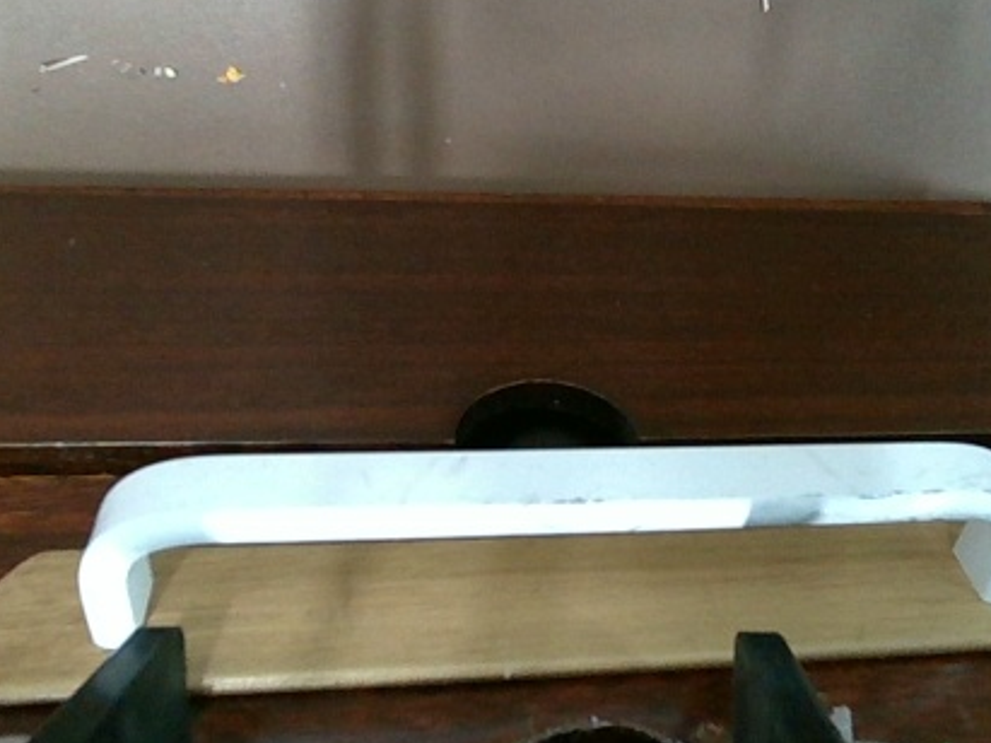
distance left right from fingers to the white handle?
left: 1.2 in
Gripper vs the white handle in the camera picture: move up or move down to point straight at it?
up
